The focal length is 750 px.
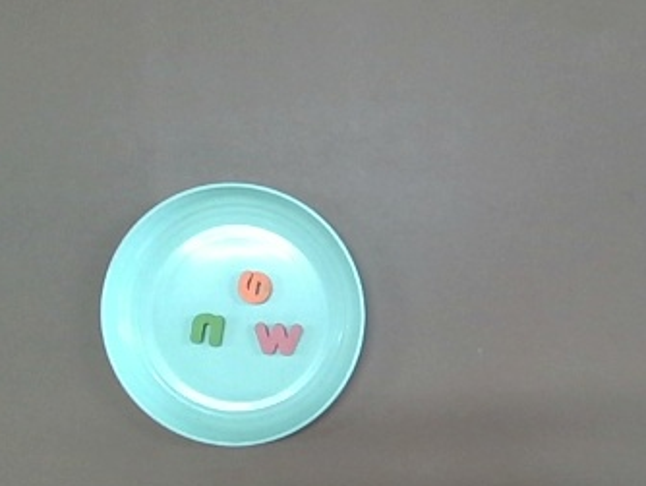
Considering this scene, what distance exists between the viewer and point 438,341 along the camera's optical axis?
0.58 meters

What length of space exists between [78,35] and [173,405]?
294 mm

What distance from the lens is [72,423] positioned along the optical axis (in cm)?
59.7

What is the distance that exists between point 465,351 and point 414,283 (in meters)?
0.07

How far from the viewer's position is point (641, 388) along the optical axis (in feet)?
1.86

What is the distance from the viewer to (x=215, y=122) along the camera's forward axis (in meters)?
0.60

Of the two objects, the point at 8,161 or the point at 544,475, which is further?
the point at 8,161

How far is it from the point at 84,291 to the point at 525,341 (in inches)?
13.72

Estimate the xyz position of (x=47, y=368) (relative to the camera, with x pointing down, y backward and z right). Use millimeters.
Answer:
(100, -599, -217)

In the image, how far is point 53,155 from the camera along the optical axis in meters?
0.60

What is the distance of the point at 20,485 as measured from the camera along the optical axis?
1.963ft

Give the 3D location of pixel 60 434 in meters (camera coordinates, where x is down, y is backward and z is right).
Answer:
(0.153, -0.597, -0.208)

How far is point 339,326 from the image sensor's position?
57.2 centimetres

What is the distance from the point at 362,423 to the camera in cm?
58.1

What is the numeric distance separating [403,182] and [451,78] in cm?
8.8

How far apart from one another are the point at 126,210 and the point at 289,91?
15.6 cm

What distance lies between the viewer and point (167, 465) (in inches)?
23.27

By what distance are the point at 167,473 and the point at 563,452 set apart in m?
0.32

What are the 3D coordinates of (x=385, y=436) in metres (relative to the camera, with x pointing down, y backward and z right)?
(0.153, -0.579, 0.050)
